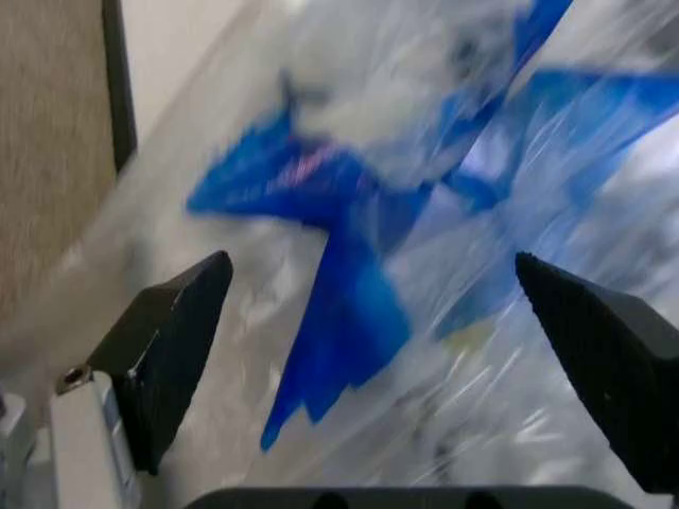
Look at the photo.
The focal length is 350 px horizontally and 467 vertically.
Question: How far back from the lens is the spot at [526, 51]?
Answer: 21.2 centimeters

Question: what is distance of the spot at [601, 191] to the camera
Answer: 17.3 centimeters

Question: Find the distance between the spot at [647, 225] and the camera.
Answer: 15.5 centimeters

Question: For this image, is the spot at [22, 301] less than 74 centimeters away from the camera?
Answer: yes

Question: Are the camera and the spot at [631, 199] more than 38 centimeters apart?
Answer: no

